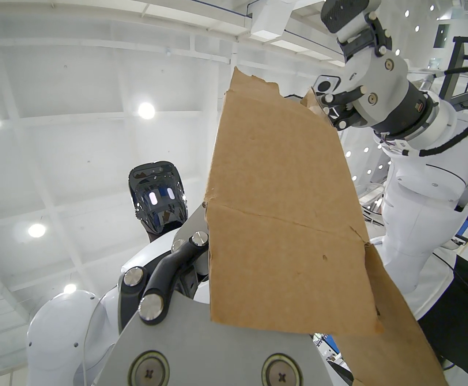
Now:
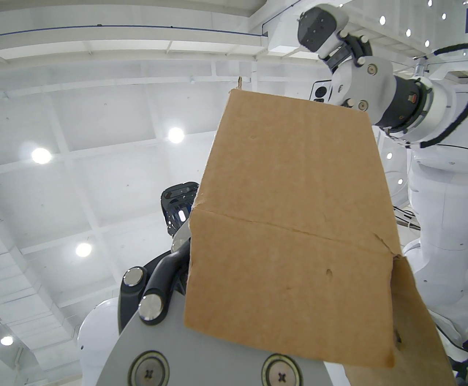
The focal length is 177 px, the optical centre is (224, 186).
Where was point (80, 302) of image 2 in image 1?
[34, 286]
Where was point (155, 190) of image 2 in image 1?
[120, 168]
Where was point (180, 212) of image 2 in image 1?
[151, 194]
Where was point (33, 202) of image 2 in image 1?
out of view
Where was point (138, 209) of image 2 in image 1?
[100, 188]
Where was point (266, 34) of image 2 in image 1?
[250, 15]
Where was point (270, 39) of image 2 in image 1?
[254, 22]
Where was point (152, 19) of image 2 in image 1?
out of view
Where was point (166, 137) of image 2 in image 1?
[135, 112]
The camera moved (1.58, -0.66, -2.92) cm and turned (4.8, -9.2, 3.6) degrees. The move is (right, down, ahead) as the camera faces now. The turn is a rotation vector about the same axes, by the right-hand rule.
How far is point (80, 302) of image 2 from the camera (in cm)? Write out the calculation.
In image 1: (34, 286)
Lens distortion: too large to triangulate
Depth by eye ≈ 404.8 cm
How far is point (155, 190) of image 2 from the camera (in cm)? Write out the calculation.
In image 1: (120, 168)
Lens distortion: small
Without the rotation = (120, 168) rotated by (-4.8, 9.2, -3.6) degrees = (155, 189)
Disparity in y = 189 − 190 = -1 px, too small to triangulate
Depth by eye ≈ 356.8 cm
